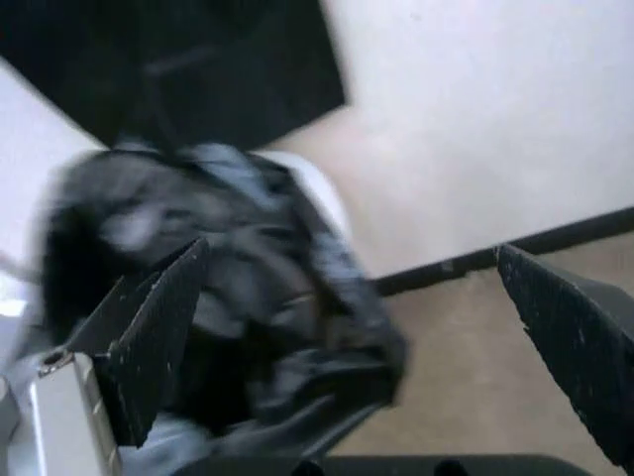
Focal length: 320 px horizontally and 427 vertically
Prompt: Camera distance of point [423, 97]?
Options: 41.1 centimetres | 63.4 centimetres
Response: 41.1 centimetres

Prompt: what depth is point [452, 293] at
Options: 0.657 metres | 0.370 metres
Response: 0.657 metres

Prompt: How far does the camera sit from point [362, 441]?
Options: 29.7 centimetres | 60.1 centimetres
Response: 60.1 centimetres

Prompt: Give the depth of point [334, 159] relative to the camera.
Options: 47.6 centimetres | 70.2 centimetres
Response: 47.6 centimetres

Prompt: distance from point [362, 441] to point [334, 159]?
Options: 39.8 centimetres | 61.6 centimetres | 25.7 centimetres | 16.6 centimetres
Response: 39.8 centimetres

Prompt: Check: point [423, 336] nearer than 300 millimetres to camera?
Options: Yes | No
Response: No

